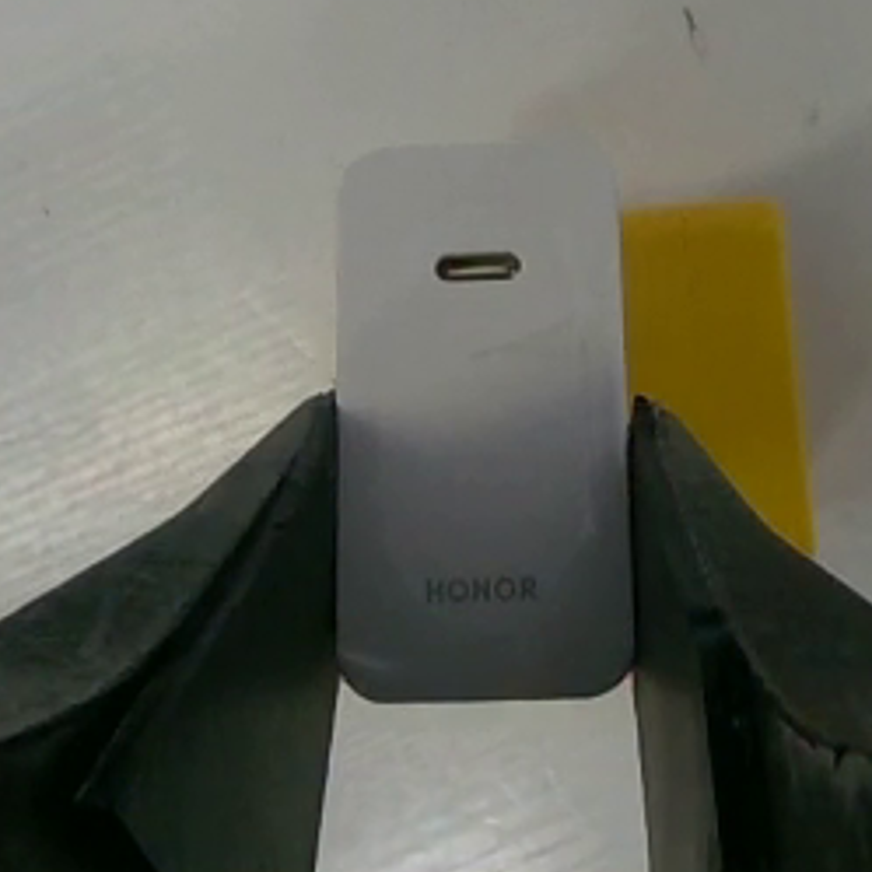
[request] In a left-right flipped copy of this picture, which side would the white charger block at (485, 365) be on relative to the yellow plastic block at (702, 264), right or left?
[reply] Right.
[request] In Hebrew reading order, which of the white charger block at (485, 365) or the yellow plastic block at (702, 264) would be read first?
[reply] The yellow plastic block.
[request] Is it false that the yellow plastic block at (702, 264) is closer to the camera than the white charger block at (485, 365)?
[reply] Yes.
